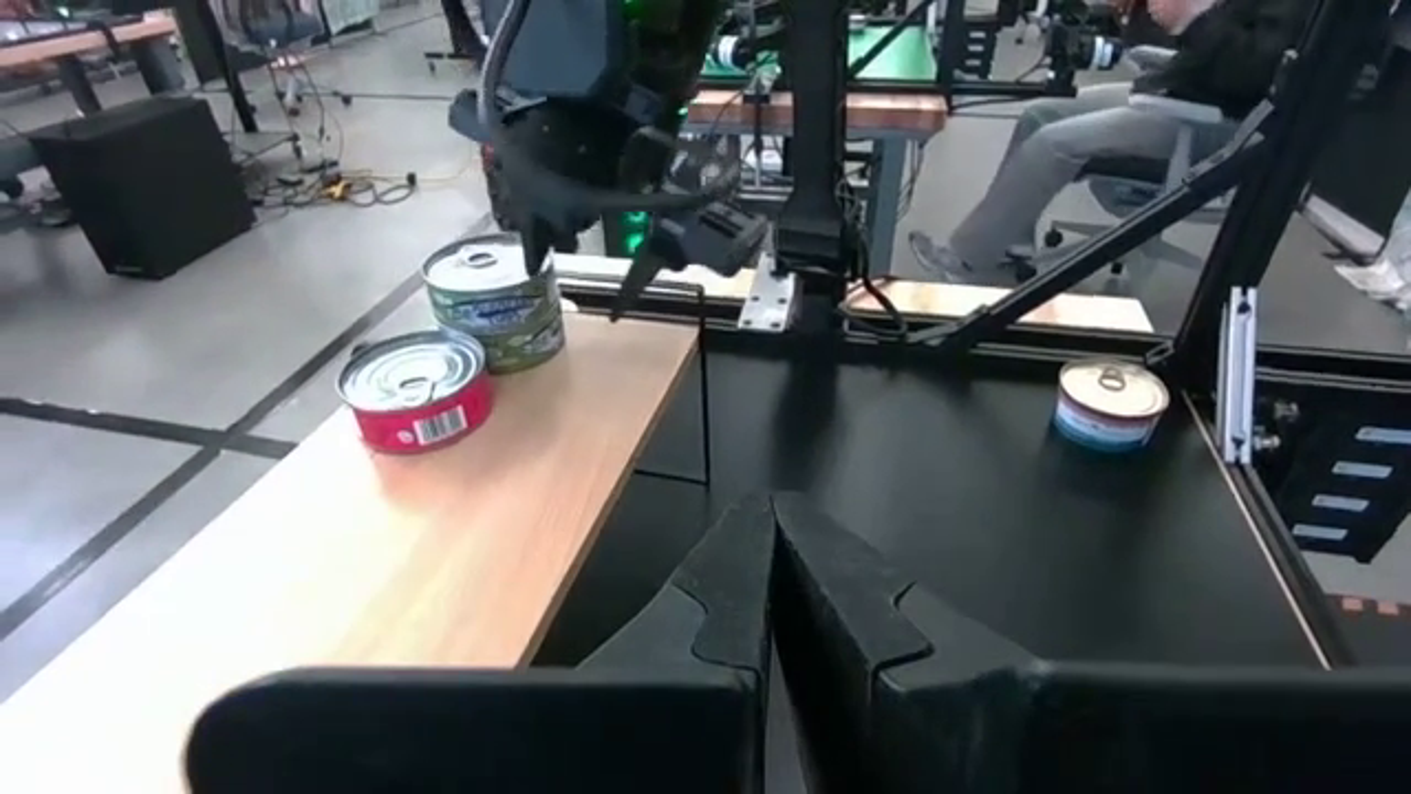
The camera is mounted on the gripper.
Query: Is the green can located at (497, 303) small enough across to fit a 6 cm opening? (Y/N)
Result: N
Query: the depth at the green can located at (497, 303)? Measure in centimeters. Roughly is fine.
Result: about 45 cm
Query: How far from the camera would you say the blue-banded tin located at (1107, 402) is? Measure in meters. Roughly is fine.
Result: about 0.61 m
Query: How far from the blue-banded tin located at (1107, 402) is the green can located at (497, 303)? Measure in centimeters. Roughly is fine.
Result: about 50 cm
